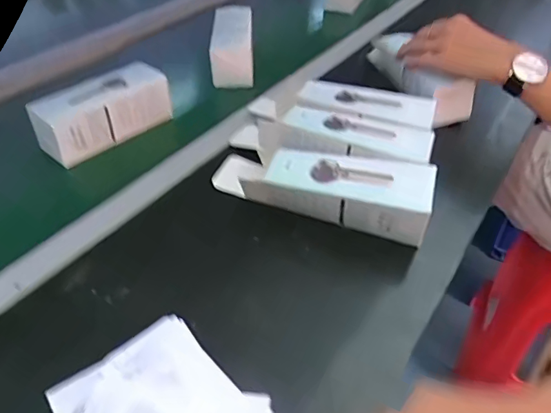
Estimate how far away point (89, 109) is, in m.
0.576
